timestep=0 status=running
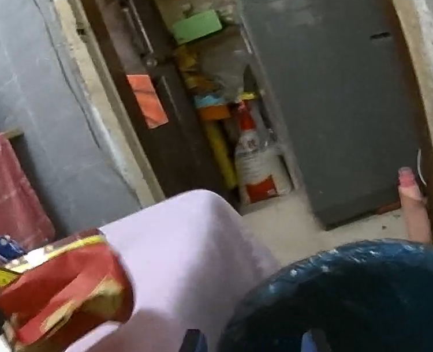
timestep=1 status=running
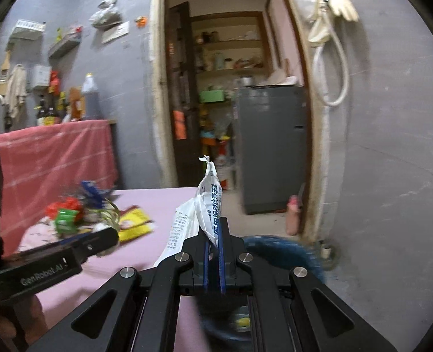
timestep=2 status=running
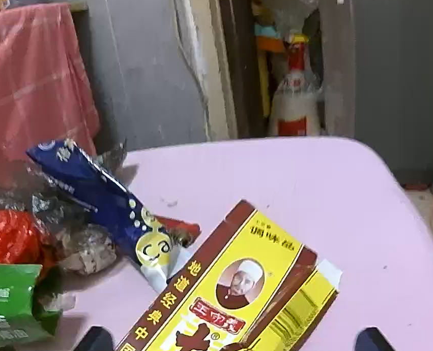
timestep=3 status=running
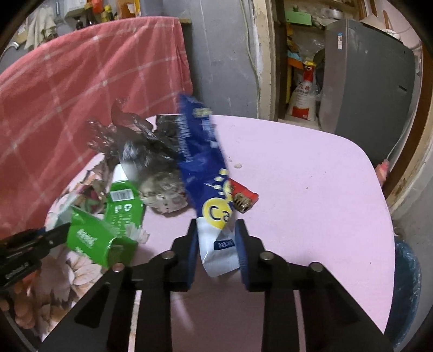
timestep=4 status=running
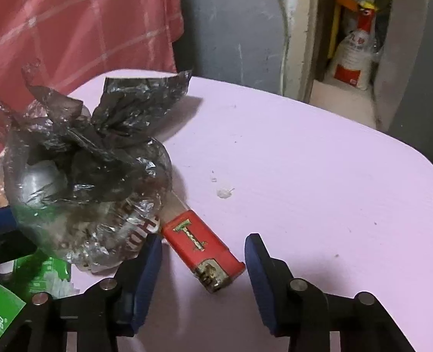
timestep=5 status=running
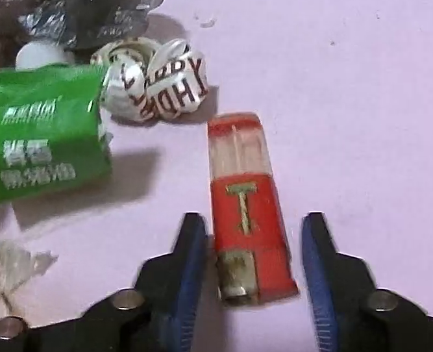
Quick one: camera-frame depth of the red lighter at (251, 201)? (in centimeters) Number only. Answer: 13.5
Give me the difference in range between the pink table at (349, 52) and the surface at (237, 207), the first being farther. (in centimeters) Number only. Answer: 5.5
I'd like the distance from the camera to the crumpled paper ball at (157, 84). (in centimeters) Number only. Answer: 16.7
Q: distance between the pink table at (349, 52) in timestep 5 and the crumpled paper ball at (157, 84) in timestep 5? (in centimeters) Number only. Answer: 9.9
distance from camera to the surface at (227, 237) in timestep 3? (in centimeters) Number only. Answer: 10.5
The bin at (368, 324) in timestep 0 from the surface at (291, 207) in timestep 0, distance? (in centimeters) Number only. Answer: 112.3
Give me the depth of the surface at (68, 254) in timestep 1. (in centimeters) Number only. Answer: 7.1
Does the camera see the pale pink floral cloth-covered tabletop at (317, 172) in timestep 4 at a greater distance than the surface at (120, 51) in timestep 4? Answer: No
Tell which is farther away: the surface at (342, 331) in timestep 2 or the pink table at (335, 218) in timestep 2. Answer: pink table at (335, 218) in timestep 2
